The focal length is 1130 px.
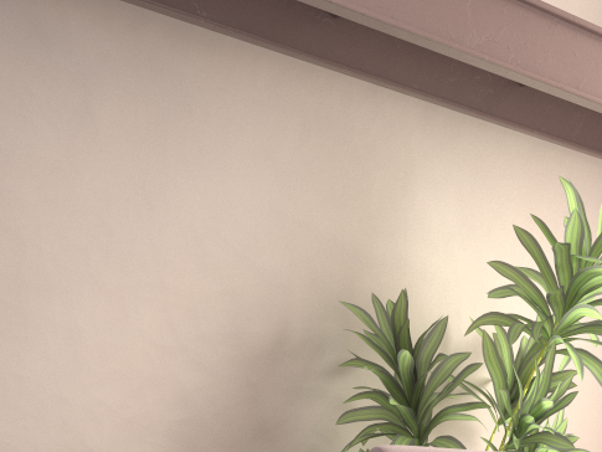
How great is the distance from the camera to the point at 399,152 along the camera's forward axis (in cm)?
421

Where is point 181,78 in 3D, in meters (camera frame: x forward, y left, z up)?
(3.71, 0.35, 0.41)

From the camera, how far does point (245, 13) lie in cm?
381

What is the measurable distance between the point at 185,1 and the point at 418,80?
3.01 ft

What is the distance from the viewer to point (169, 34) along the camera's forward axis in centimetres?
369

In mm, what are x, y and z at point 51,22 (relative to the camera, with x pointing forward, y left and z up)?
(3481, 682, 524)

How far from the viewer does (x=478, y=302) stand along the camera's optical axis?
14.7ft

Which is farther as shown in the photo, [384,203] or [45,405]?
[384,203]

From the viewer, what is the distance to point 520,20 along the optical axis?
352cm

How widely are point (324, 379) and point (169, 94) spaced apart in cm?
108

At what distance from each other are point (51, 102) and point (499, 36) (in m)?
1.28

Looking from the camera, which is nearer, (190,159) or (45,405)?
(45,405)

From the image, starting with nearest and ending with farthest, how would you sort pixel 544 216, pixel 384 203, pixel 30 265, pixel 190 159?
pixel 30 265 → pixel 190 159 → pixel 384 203 → pixel 544 216

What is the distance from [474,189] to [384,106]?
0.52 metres

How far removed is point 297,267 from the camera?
398cm

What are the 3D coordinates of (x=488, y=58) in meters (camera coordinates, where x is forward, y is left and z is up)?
(3.42, -0.53, 0.45)

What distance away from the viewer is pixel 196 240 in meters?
3.76

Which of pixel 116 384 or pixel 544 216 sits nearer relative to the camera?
pixel 116 384

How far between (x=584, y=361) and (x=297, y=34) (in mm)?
1401

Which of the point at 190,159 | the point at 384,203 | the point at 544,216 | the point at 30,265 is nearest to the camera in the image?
the point at 30,265

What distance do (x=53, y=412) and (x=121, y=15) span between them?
1157mm

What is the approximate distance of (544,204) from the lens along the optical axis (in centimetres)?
463

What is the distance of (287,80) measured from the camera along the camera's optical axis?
3926 millimetres
